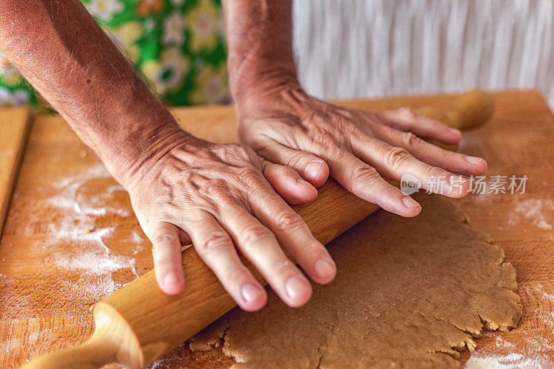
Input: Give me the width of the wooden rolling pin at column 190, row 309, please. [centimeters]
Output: roughly 5.0 centimeters
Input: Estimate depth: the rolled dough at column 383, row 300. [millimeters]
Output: roughly 546 millimeters
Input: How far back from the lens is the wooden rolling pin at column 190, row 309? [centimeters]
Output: roughly 50.1 centimeters
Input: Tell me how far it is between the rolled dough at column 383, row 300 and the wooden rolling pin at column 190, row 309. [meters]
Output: roughly 0.142 meters
